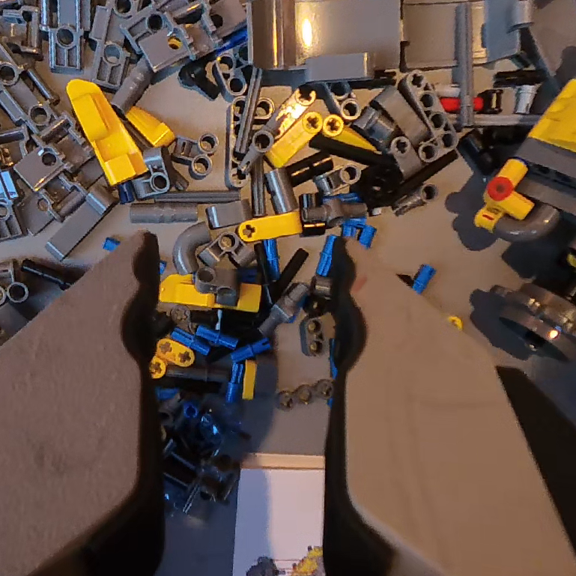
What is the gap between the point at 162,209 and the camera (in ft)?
0.704

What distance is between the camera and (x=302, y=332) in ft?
0.756

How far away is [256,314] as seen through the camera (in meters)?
0.227

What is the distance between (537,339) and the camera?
0.222 meters

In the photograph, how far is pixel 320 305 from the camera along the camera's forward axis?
0.230m

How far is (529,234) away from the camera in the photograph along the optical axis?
0.685 ft

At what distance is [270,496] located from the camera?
0.236m

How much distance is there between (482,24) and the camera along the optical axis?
0.226 metres

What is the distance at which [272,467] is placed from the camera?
0.783 ft
